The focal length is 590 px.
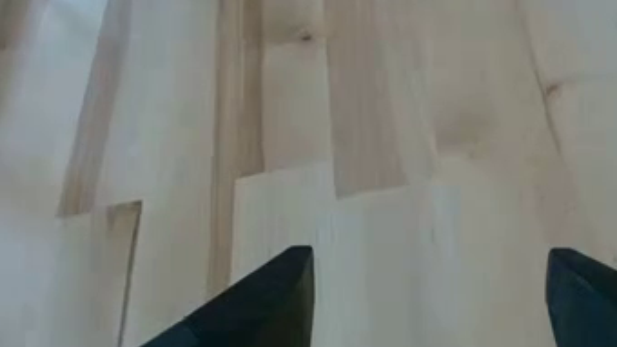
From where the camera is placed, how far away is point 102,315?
0.241 m

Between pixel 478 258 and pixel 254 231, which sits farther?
pixel 254 231

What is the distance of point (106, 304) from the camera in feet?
0.797

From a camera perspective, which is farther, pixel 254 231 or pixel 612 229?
pixel 254 231

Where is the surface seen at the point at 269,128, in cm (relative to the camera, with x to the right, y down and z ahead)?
(-1.6, -2.0, 26.4)

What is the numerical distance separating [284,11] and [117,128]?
0.328 feet

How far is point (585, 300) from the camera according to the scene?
0.276 ft

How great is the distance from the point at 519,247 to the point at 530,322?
2.6 centimetres

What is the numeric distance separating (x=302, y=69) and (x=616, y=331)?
0.216 m

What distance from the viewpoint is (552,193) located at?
20.3cm

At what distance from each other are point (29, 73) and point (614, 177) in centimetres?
30.4

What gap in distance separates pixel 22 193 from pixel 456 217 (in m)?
0.205

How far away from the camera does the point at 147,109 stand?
0.296 metres

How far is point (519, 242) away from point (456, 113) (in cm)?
6.2

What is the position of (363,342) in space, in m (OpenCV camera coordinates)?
(0.019, 0.057, 0.199)

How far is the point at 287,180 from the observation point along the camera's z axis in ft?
0.805

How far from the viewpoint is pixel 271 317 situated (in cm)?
7.9

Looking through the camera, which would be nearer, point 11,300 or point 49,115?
point 11,300

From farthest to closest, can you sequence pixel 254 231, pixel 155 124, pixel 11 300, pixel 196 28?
pixel 196 28
pixel 155 124
pixel 11 300
pixel 254 231

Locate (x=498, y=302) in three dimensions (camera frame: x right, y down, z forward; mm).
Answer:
(63, 43, 190)

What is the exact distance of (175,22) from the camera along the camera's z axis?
1.067 feet

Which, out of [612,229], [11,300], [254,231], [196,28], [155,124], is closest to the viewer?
[612,229]

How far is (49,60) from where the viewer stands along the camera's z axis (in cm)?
34.3
